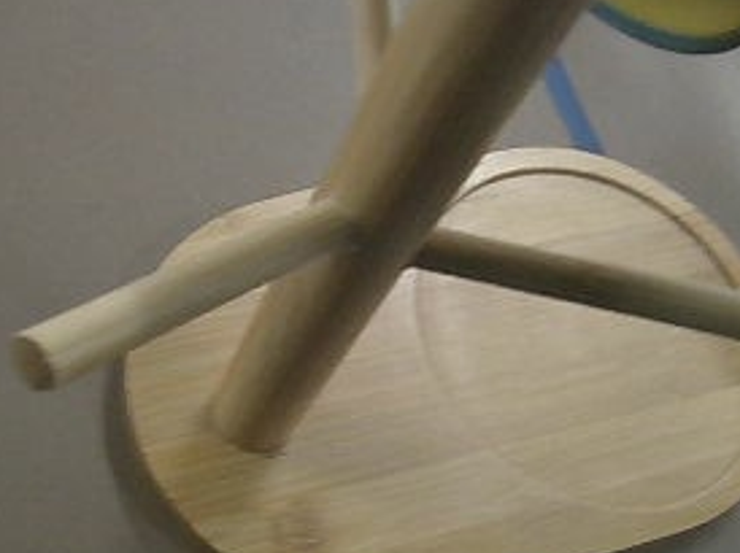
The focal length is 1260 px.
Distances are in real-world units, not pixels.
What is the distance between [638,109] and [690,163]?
0.089 feet

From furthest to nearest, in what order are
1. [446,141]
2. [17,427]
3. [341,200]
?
[17,427], [341,200], [446,141]

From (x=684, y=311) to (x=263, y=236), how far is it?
85 millimetres

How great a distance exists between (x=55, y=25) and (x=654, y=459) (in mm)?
230

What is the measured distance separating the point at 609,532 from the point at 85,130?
198 mm

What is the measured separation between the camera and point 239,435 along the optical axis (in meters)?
0.338

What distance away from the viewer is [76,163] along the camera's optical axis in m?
0.379

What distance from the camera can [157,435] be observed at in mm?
340

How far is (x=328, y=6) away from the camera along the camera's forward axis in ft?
1.441

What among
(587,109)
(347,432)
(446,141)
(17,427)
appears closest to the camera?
(446,141)

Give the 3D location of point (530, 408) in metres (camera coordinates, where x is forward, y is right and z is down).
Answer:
(0.379, 0.049, 0.040)

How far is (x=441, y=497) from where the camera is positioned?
0.356 metres

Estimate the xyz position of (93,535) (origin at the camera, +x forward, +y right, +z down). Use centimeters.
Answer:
(32.6, -7.3, 6.9)

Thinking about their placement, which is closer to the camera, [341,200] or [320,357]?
[341,200]

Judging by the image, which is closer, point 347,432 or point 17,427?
point 17,427

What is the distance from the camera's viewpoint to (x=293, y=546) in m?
0.337

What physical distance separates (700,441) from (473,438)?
0.076 meters

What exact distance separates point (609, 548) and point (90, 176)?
0.621ft

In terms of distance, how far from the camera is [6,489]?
0.325 metres

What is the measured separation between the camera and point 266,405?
0.319 m

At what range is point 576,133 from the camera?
17.66 inches

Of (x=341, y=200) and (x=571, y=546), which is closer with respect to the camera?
(x=341, y=200)

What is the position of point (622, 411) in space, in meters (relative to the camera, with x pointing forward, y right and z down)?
(0.388, 0.078, 0.042)
